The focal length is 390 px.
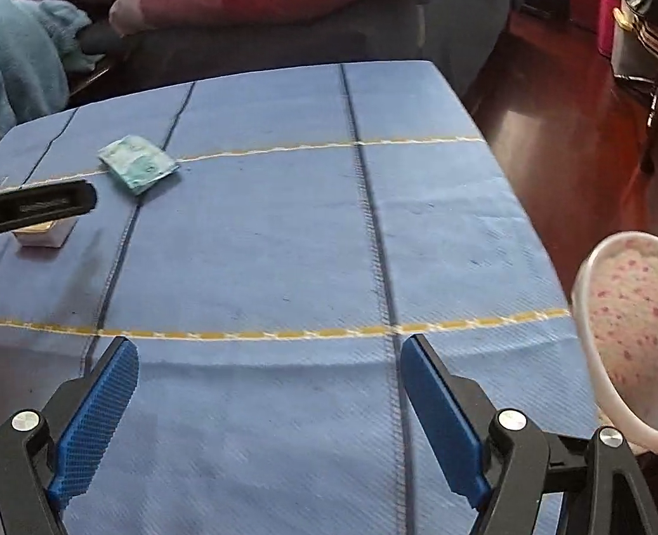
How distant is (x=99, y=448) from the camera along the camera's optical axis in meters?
0.079

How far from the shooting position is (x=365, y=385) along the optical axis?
0.175m

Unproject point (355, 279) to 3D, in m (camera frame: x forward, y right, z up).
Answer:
(0.212, 0.014, -0.007)

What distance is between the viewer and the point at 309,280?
21.3 centimetres

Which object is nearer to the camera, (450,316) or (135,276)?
(450,316)

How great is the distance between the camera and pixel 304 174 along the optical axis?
0.267 meters

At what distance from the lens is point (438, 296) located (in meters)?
0.202

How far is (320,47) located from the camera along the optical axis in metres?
0.454

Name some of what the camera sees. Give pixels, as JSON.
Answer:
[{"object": "flowered bin", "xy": [653, 332]}]

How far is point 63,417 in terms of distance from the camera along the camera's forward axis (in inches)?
2.72

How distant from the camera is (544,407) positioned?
0.160 metres

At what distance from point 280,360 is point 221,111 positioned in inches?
9.97

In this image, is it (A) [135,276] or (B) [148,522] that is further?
(A) [135,276]

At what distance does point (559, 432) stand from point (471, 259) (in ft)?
0.356

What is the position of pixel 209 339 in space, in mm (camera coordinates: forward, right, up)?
(193, -61, -38)

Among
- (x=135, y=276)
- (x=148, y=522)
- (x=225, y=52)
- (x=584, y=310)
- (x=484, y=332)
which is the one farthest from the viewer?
(x=225, y=52)

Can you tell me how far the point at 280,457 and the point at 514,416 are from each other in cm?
11.1

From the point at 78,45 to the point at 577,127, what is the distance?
1526 millimetres
